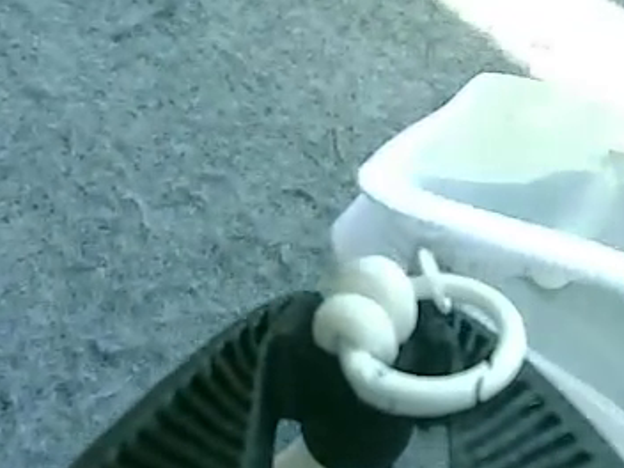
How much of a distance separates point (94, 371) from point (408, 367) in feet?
0.561

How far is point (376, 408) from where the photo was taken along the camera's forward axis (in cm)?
10.4

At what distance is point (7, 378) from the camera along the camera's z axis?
253 millimetres

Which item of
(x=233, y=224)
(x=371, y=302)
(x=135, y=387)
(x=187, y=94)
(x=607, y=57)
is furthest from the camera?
(x=607, y=57)

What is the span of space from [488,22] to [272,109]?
0.365 ft

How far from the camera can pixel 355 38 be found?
335mm

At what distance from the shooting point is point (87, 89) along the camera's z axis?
309 mm

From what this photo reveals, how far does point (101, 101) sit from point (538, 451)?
0.252 metres

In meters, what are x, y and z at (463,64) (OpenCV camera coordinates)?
(0.064, -0.072, 0.333)

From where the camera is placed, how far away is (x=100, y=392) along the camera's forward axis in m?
0.252

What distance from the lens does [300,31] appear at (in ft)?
1.095

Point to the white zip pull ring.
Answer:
(433, 358)

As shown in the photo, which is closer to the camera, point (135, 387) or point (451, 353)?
point (451, 353)

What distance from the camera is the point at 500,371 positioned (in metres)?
0.096

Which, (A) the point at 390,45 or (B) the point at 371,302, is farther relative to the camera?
(A) the point at 390,45

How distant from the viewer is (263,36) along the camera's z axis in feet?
1.085

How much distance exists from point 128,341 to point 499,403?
18.2 centimetres

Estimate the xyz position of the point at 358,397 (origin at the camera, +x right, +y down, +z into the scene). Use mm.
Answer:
(6, 21, 103)
